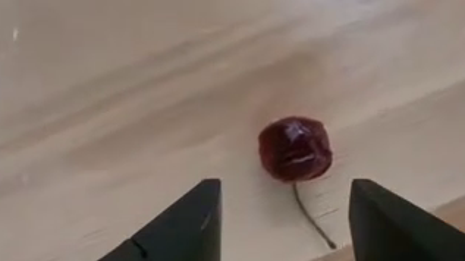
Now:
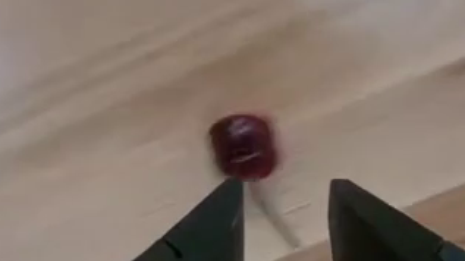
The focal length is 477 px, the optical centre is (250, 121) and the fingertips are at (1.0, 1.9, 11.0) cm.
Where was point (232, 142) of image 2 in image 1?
[289, 143]
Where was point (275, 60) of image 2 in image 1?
[323, 67]
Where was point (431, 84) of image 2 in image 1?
[461, 93]
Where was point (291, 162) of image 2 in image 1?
[334, 165]
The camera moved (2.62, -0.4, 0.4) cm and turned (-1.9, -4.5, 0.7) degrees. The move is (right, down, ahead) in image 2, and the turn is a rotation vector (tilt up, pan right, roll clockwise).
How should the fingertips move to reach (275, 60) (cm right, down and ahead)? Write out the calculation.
In image 1: (323, 67)
Lens distortion: small
Without the rotation = (323, 67) rotated by (1.9, 4.5, -0.7) degrees = (362, 49)
Disparity in x = 362 − 275 = 87 px
Pixels from centre = 362 − 250 = 112 px
Depth = (focal length × move right − pixels from centre × move ahead) / disparity = (477 × 2.62 − 112 × 0.4) / 87 = (1249.74 − 44.8) / 87 = 1204.94 / 87 = 13.8 cm
Right of the camera = (x − centre x) × depth / focal length = (275 − 250) × 13.8 / 477 = 0.7 cm
Down from the camera = (y − centre y) × depth / focal length = (60 − 121) × 13.8 / 477 = -1.8 cm
Offset = (right, down, depth) − fingertips = (0.7, -1.8, 13.8) − (1.0, 1.9, 11.0) = (-0.3, -3.7, 2.8) cm
Between the fingers? no
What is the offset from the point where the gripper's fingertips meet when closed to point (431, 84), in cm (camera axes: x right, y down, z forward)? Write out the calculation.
In image 1: (461, 93)
Lens distortion: small
Without the rotation = (461, 93) rotated by (1.9, 4.5, -0.7) degrees = (508, 73)
Disparity in x = 508 − 431 = 77 px
Pixels from centre = 508 − 250 = 258 px
Depth = (focal length × move right − pixels from centre × move ahead) / disparity = (477 × 2.62 − 258 × 0.4) / 77 = (1249.74 − 103.2) / 77 = 1146.54 / 77 = 14.9 cm
Right of the camera = (x − centre x) × depth / focal length = (431 − 250) × 14.9 / 477 = 5.7 cm
Down from the camera = (y − centre y) × depth / focal length = (84 − 121) × 14.9 / 477 = -1.2 cm
Offset = (right, down, depth) − fingertips = (5.7, -1.2, 14.9) − (1.0, 1.9, 11.0) = (4.7, -3.1, 3.9) cm
Between the fingers? no
